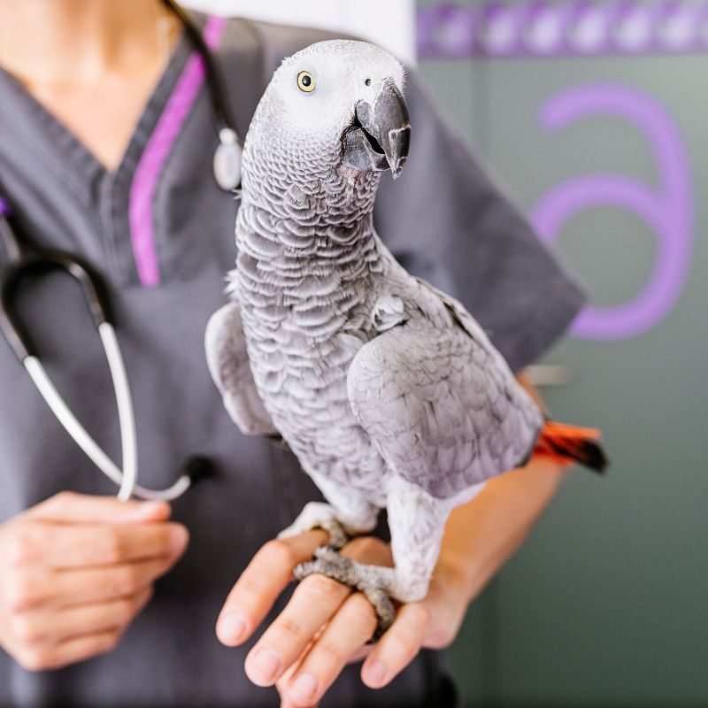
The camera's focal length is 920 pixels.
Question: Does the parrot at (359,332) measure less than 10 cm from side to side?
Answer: No.

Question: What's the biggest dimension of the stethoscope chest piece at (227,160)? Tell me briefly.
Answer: I'd say 3.8 cm.

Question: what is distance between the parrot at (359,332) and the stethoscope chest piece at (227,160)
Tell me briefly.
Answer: 13.6 cm

